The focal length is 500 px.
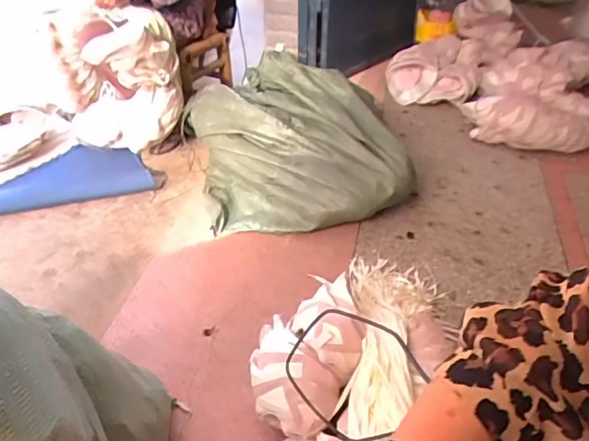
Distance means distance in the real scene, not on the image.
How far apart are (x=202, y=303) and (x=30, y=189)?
0.88 m

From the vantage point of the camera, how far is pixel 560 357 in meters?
0.30

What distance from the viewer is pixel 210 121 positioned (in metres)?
1.50

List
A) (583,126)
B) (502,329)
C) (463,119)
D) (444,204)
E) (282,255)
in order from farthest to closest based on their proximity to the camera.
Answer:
(463,119), (583,126), (444,204), (282,255), (502,329)

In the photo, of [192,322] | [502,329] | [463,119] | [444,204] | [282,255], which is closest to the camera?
[502,329]

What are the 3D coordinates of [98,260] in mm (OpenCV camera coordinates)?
(-525, 107, 1331)

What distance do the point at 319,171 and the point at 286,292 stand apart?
341 millimetres

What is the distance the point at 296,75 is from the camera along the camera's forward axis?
5.124ft

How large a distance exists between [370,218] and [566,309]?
1091mm

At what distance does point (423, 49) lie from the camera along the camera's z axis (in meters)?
2.35

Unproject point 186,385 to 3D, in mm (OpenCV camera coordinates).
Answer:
(-221, 338, 1022)

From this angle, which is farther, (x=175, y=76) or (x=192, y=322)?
(x=175, y=76)

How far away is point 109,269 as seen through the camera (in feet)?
4.31

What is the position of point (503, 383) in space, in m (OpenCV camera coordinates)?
(0.128, 0.099, 0.304)

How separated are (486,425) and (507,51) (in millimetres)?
2228

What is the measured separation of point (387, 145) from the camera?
55.38 inches

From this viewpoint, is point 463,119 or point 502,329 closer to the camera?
point 502,329

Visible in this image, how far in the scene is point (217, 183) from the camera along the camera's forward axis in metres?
1.53

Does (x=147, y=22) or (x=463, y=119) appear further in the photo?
(x=463, y=119)

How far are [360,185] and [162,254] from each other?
22.01 inches

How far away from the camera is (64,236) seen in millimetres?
1405

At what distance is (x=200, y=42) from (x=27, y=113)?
2.170 ft

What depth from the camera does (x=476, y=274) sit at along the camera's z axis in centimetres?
126.9
